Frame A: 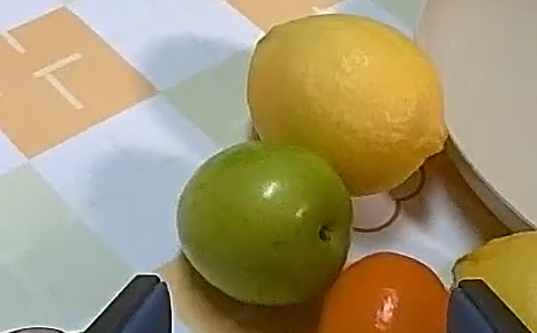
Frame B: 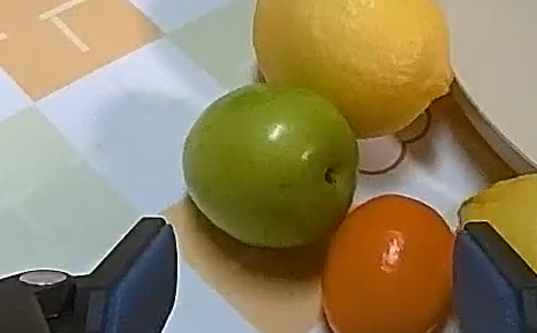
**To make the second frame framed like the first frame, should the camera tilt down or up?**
up

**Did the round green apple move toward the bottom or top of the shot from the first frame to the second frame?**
top

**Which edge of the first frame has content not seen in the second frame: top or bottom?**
top

